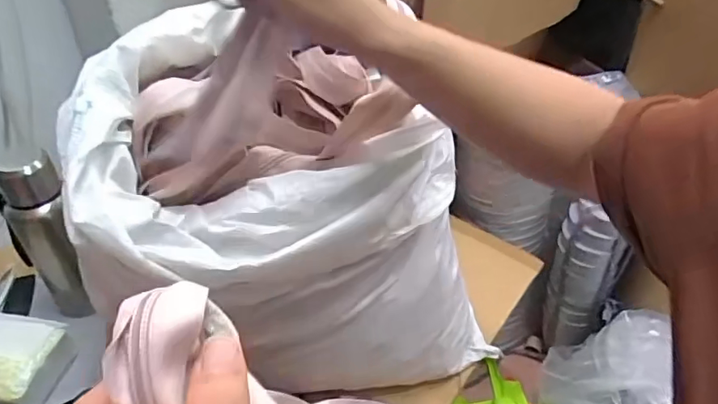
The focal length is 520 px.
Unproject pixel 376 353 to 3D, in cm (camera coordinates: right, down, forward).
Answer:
(2.1, 17.6, 60.8)

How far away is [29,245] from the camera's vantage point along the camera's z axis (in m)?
0.67

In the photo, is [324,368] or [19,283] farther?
[19,283]

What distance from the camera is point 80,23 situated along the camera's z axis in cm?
87.5

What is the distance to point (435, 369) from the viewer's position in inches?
26.31

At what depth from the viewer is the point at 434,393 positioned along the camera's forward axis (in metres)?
0.67

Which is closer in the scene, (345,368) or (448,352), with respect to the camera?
(345,368)

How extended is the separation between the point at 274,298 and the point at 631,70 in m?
0.90

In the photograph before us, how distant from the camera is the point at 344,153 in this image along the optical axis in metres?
0.50

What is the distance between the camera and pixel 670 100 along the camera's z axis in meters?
0.36

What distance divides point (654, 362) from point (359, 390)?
1.816ft

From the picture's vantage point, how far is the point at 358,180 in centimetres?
45.2

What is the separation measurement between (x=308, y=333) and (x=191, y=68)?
1.032ft

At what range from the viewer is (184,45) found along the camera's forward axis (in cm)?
52.7

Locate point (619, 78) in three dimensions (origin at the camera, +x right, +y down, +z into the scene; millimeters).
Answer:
(524, -247, 1026)

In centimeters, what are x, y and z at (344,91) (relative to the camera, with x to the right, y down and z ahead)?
(-1.5, -11.5, 53.4)

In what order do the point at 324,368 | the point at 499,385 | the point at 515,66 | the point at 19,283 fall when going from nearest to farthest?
the point at 515,66 → the point at 324,368 → the point at 19,283 → the point at 499,385

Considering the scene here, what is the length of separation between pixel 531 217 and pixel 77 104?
2.783ft

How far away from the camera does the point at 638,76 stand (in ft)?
3.33

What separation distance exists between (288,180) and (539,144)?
208 millimetres

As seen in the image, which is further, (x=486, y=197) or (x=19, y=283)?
(x=486, y=197)

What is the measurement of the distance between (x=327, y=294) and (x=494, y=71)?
0.848ft

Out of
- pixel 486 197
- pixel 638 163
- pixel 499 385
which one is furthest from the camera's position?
pixel 499 385
